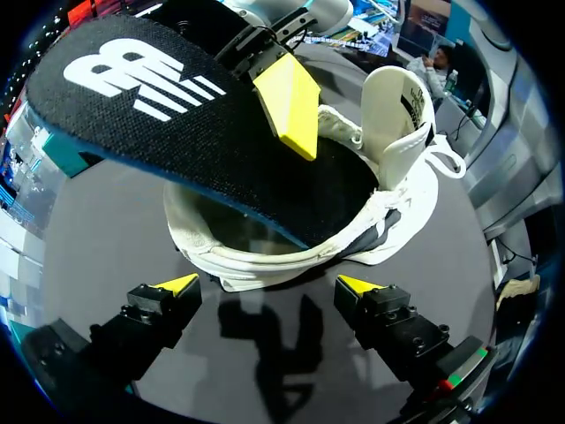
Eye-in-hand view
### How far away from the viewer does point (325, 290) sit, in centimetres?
Maybe 17.2 centimetres.

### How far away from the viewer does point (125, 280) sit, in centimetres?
Maybe 16.8 centimetres.

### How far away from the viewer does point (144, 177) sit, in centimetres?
Maybe 23.8 centimetres.

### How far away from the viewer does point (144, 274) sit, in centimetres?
Maybe 17.4 centimetres.

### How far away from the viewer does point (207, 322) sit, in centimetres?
Maybe 15.5 centimetres.

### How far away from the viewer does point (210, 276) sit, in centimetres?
Maybe 17.6 centimetres.

